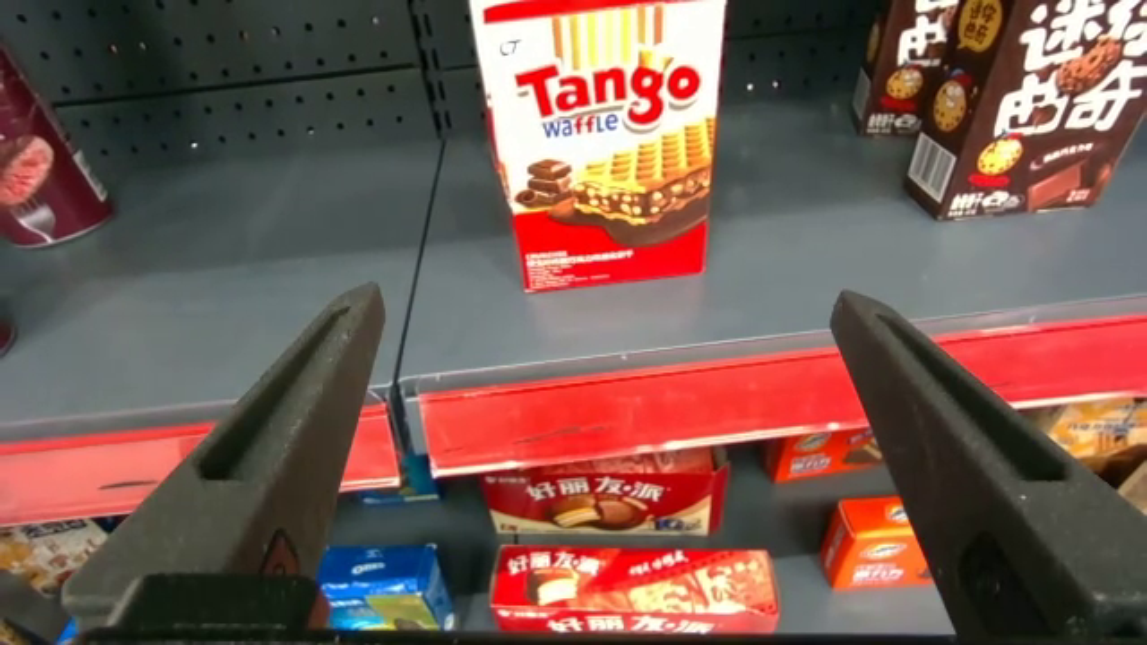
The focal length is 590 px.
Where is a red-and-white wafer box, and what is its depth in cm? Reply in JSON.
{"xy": [601, 135], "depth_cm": 26.7}
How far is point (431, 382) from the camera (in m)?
0.270
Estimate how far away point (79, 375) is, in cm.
29.2
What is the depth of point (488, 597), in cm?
59.2
